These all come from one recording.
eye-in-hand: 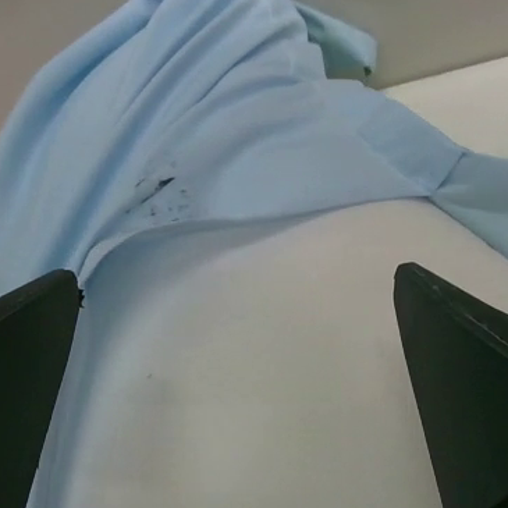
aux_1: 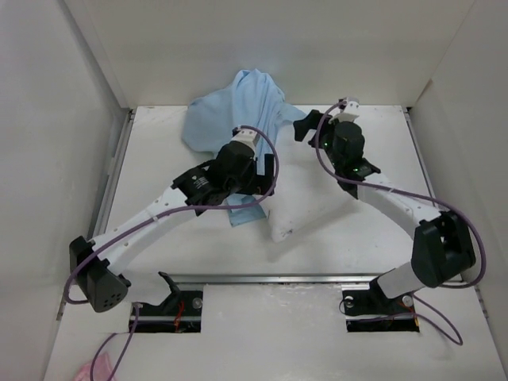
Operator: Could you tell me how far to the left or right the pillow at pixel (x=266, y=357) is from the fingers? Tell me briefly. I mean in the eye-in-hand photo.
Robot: Approximately 14 millimeters right.
